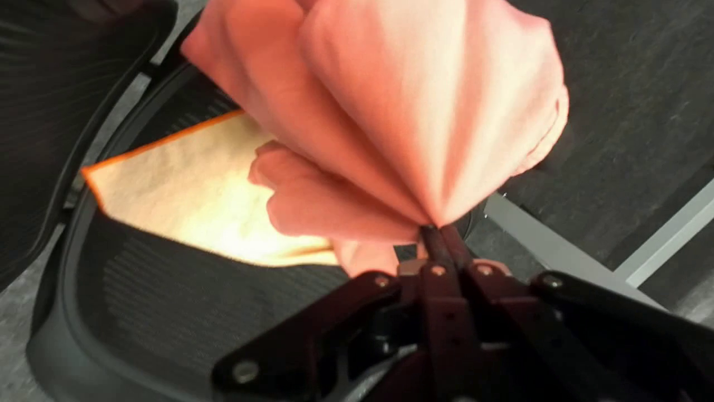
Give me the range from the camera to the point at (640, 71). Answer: 97.8 cm
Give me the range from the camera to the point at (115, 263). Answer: 49.2 cm
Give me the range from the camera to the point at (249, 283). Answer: 53.1 cm
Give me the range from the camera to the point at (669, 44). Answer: 96.7 cm
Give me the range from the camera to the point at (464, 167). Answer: 15.3 cm
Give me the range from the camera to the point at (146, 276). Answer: 50.2 cm
